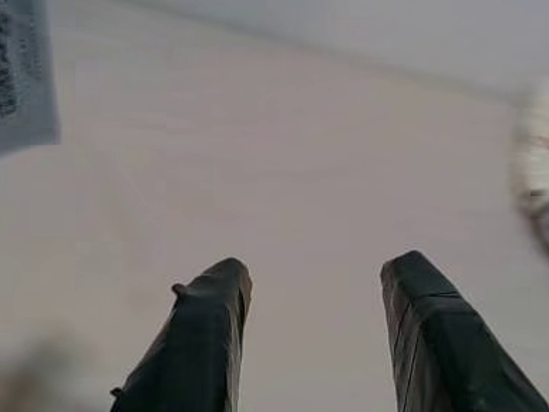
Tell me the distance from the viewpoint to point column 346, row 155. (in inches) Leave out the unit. 32.4
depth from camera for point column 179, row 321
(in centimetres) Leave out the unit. 7.4
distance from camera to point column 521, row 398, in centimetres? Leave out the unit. 6.7
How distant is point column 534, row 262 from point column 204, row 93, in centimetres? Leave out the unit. 52.6
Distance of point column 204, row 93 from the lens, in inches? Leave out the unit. 35.6
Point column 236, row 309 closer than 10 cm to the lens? yes
